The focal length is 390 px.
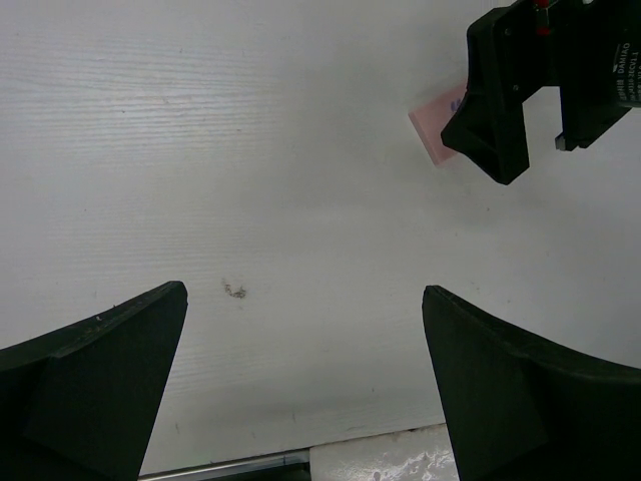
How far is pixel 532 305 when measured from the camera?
0.368 m

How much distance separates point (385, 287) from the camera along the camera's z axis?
0.338 m

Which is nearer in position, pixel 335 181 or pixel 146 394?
pixel 146 394

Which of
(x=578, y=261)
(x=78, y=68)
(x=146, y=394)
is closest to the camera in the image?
(x=146, y=394)

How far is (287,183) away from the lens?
1.044 ft

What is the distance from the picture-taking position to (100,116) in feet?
0.949

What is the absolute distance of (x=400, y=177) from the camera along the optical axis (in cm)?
33.7

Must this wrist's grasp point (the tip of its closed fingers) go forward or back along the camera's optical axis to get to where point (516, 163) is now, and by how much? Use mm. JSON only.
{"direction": "forward", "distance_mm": 91}

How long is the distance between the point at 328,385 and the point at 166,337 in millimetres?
226

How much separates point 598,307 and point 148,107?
44.7 cm

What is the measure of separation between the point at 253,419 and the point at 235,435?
19mm

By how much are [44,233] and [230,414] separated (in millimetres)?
199

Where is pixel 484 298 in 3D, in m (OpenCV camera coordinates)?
(0.154, 0.047, 0.357)

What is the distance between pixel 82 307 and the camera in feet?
0.959

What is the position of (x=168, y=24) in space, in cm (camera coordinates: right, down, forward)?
(-11.3, -16.9, 29.6)

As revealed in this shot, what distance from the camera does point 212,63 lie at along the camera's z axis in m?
0.303

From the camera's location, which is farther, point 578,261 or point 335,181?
point 578,261

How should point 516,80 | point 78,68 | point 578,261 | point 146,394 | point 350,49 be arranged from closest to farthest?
1. point 146,394
2. point 516,80
3. point 78,68
4. point 350,49
5. point 578,261

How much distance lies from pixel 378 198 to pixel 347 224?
0.035 m

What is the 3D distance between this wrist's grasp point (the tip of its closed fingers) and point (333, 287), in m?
0.182

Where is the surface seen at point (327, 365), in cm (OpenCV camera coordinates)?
(0.9, 10.0, 33.1)

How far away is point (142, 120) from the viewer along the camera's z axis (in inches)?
11.61

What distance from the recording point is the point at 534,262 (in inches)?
14.42

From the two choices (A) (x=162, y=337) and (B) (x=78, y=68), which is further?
(B) (x=78, y=68)

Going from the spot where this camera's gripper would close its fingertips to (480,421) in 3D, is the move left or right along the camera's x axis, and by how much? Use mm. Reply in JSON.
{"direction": "right", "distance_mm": 46}

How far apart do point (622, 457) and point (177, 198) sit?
0.975 ft

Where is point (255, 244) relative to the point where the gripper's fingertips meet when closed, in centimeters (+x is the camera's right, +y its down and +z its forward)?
(-4.3, -1.9, 16.6)
